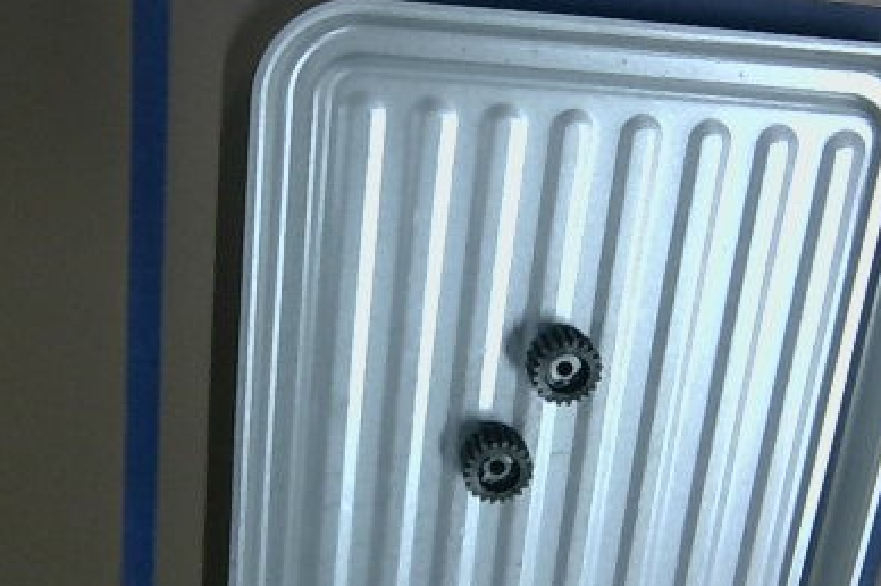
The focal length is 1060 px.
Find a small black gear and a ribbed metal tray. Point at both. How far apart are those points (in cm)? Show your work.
Small black gear: pixel (561, 362), depth ≈ 31.4 cm
Ribbed metal tray: pixel (718, 203), depth ≈ 30.7 cm
Offset in the image plane ≈ 6.5 cm
Depth offset = 31.4 - 30.7 = 0.7 cm
Straight-line distance = sqrt(offset in the image plane^2 + depth offset^2) = sqrt(6.5^2 + 0.7^2) = 6.5 cm
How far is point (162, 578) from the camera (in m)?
0.334
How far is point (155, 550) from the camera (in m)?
0.331
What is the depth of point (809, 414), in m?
0.331
